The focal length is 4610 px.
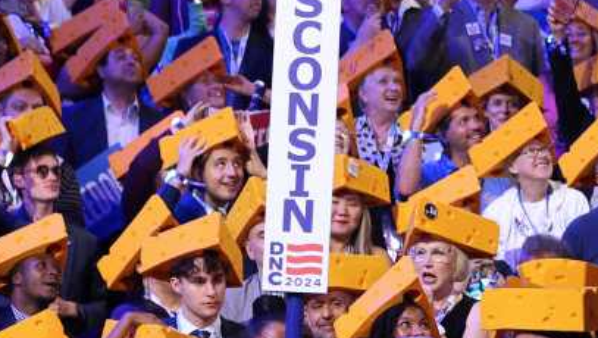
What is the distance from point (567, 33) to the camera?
26.9 m

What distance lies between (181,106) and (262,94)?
1.50 feet

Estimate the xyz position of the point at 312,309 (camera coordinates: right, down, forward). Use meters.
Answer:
(0.06, 0.61, 20.17)

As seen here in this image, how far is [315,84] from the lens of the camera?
1450 centimetres

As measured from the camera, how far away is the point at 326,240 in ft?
47.1

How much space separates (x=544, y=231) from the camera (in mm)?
22643

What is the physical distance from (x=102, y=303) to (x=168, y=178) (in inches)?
33.0

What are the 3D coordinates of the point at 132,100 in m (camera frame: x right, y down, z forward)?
(-0.94, -0.39, 26.19)

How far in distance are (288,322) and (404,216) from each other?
7.66 m

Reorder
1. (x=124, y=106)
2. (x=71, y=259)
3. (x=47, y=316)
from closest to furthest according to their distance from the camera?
(x=47, y=316) → (x=71, y=259) → (x=124, y=106)

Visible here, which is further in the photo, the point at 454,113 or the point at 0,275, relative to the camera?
the point at 454,113

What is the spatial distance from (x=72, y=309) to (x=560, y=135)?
220 inches

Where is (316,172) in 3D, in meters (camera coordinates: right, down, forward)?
(0.05, 0.01, 14.37)

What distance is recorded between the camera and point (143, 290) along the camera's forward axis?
21447 millimetres

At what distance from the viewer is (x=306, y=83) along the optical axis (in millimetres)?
14503

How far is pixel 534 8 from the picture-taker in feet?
97.7

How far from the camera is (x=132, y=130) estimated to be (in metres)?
25.9

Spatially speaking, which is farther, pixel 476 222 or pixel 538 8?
pixel 538 8

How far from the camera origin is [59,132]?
22.7 metres

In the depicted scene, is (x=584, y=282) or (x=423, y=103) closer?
(x=584, y=282)

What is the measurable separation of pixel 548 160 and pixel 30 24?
5551mm

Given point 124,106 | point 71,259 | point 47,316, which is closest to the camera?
point 47,316

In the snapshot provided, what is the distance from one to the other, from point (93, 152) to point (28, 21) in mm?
2530
